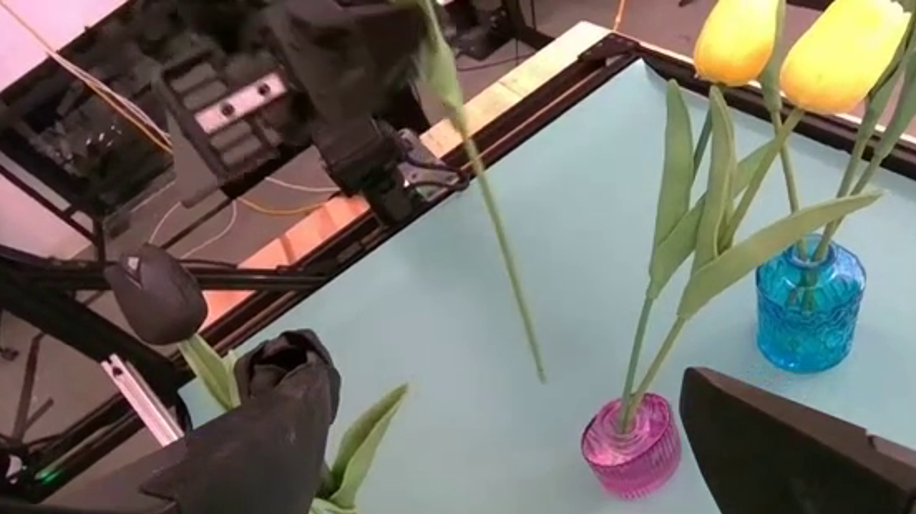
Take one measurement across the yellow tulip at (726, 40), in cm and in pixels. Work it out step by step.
Physical size ≈ 3.5 cm
Opposite edges: (698, 39), (774, 44)
Size in the image = sqrt((774 - 698)^2 + (44 - 39)^2) = 76 px
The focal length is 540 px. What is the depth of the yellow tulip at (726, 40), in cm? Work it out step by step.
Distance = focal length * physical size / size in the image = 540 * 3.5 / 76 = 24.9 cm
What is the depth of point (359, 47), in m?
0.222
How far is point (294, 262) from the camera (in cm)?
74.5
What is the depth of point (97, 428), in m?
0.696
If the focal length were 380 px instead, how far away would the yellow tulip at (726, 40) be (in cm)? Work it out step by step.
Distance = focal length * physical size / size in the image = 380 * 3.5 / 76 = 17.5 cm
